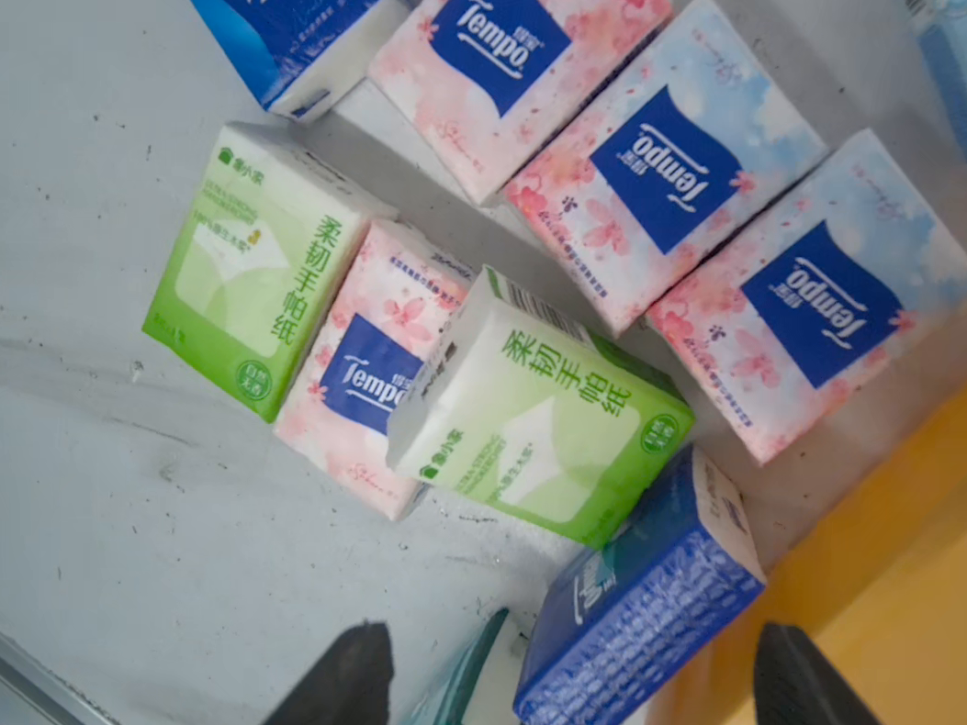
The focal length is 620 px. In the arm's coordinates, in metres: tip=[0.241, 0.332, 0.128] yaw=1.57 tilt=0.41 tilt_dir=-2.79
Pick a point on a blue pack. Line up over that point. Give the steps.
Blue pack: pixel (635, 607)
Where the gripper would land: (622, 474)
Gap right in the picture ≈ 0.005 m
Gap up in the picture ≈ -0.026 m
Picture right, in the arm's axes = (cos(yaw), sin(yaw)) = (cos(1.57), sin(1.57)) = (0.001, 1.000)
Picture up, in the arm's axes = (-sin(yaw), cos(yaw)) = (-1.000, 0.001)
Move = gap right × picture right + gap up × picture up = 0.005 × (0.001, 1.000) + (-0.026) × (-1.000, 0.001) = (0.026, 0.005) m
Goal = tip + move = (0.241, 0.332) + (0.026, 0.005) = (0.267, 0.337) m
Length of the move = √(0.026² + 0.005²) = 0.026 m
Lined up to begin with (within 0.02 m)? 0.026 ≥ 0.02, so no
